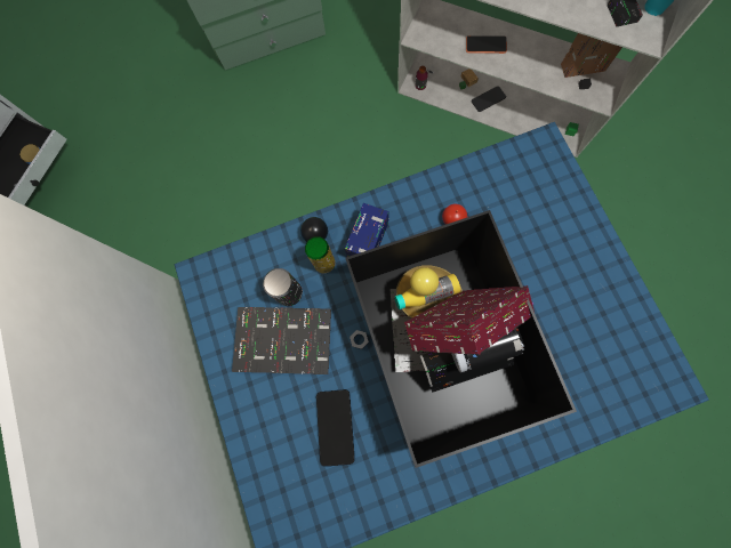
d(the phone at (335,428), the box at (470,321)): 45.2 cm
depth reading for the box at (470,321): 70.9 cm
the bottle at (441,291) camera distance: 90.6 cm
the phone at (335,428) distance from lens: 98.4 cm
point (380,1) depth: 214.1 cm
closer to viewer the ball at (313,228) vs point (153,0): the ball at (313,228)
true distance the bottle at (441,291) to the ball at (313,228): 33.9 cm
